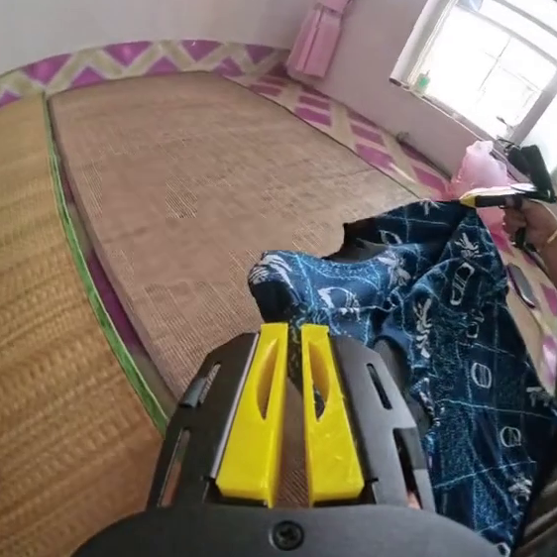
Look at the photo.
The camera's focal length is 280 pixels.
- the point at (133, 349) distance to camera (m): 0.33
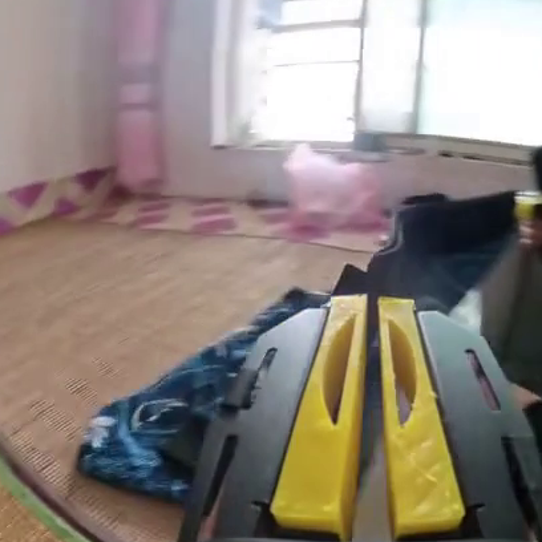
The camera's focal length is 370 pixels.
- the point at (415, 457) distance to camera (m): 0.06
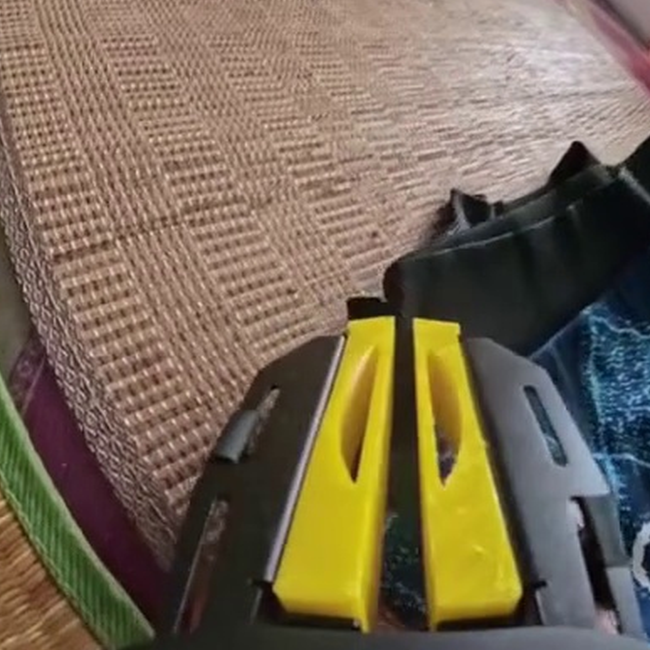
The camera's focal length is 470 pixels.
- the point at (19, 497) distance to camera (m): 0.14
